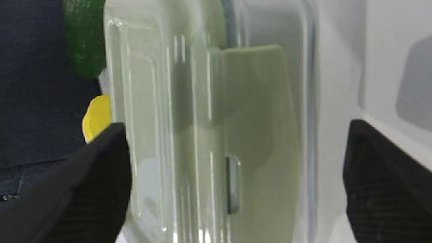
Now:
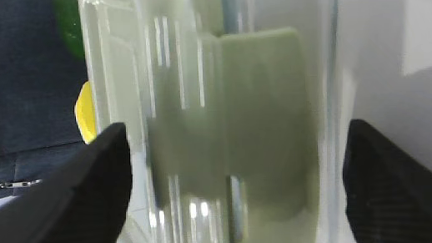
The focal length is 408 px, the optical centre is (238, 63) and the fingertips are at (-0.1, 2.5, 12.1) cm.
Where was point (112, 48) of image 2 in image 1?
[132, 61]
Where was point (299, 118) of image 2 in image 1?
[284, 116]
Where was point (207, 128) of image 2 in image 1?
[212, 121]
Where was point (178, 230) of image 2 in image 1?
[186, 205]
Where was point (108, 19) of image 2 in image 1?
[128, 38]
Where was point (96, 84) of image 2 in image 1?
[115, 92]
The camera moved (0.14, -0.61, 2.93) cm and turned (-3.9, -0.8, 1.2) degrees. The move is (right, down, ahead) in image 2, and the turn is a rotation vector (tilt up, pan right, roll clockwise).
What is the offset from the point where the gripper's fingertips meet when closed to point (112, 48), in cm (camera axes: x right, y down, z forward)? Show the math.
In image 1: (132, 61)
Lens distortion: small
Without the rotation = (132, 61) rotated by (3.9, 0.8, -1.2) degrees = (137, 35)
Parallax in x = 137 - 112 = 25 px
Pixels from centre = 137 - 238 = -101 px
Depth = (focal length * move right - pixels from centre * move ahead) / parallax = (408 * 0.14 - (-101) * 2.93) / 25 = (57.12 - (-295.93)) / 25 = 353.05 / 25 = 14.1 cm
Right of the camera = (x - centre x) * depth / focal length = (112 - 238) * 14.1 / 408 = -4.4 cm
Down from the camera = (y - centre y) * depth / focal length = (48 - 63) * 14.1 / 408 = -0.5 cm
From the fingertips = (right, down, depth) - fingertips = (-4.4, -0.5, 14.1) - (-0.1, 2.5, 12.1) = (-4.3, -3.0, 2.0) cm
Between the fingers? no
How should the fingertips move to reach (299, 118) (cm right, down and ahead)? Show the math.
In image 1: (284, 116)
Lens distortion: small
Without the rotation = (284, 116) rotated by (3.9, 0.8, -1.2) degrees = (290, 87)
Parallax in y = 87 - 118 = -31 px
Pixels from centre = 87 - 63 = 24 px
Depth = (focal length * move down - pixels from centre * move ahead) / parallax = (408 * (-0.61) - 24 * 2.93) / (-31) = (-248.88 - 70.32) / (-31) = -319.2 / (-31) = 10.3 cm
Right of the camera = (x - centre x) * depth / focal length = (299 - 238) * 10.3 / 408 = 1.5 cm
Down from the camera = (y - centre y) * depth / focal length = (118 - 63) * 10.3 / 408 = 1.4 cm
From the fingertips = (right, down, depth) - fingertips = (1.5, 1.4, 10.3) - (-0.1, 2.5, 12.1) = (1.6, -1.1, -1.8) cm
Between the fingers? no
